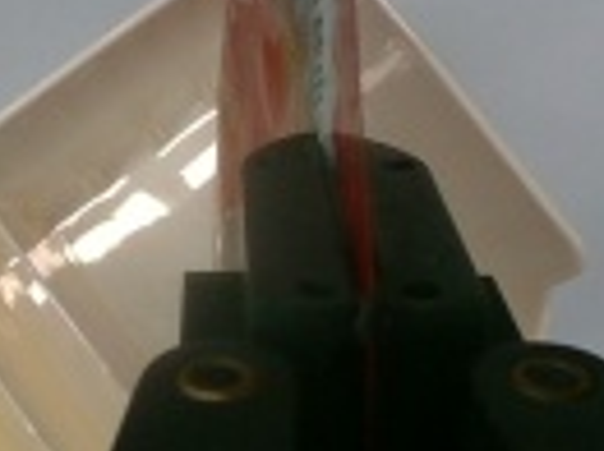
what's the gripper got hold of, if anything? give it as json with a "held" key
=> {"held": "clear, shiny plastic-looking item with reddish parts and a whitish strip"}
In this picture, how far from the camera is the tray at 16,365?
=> Approximately 33cm.
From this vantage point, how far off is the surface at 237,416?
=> Approximately 7cm.
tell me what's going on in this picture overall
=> a dark gripper is holding a clear, reddish plastic-looking item over a cream-colored tray or bin. the tray sits on a pale bluish-grey surface, and the whole picture is a bit blurry.
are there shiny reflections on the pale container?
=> yes, a few bright ones
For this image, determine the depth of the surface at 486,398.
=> Approximately 7cm.
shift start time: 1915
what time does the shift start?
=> 1915
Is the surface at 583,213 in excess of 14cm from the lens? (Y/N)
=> Y.
